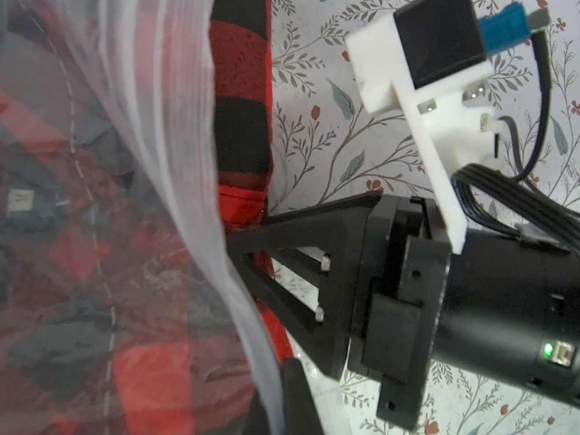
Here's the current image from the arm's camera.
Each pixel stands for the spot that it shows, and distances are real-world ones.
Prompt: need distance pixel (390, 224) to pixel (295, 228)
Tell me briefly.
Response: The distance separating pixel (390, 224) and pixel (295, 228) is roughly 4.4 centimeters.

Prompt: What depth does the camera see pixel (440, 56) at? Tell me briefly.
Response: In camera coordinates, pixel (440, 56) has a depth of 9.8 centimeters.

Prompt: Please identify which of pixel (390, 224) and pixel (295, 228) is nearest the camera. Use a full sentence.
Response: When pixel (390, 224) and pixel (295, 228) are compared by distance to the camera, the closer is pixel (390, 224).

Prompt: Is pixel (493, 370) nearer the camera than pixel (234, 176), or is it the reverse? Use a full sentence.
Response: Of pixel (493, 370) and pixel (234, 176), nearest the camera position is pixel (493, 370).

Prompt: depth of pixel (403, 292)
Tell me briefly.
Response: From the lens, pixel (403, 292) is about 10.3 centimeters away.

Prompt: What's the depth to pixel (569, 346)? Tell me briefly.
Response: The camera depth at pixel (569, 346) is 9.8 centimeters.

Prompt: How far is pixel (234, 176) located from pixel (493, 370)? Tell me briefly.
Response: The Euclidean distance from pixel (234, 176) to pixel (493, 370) measures 13.6 centimeters.

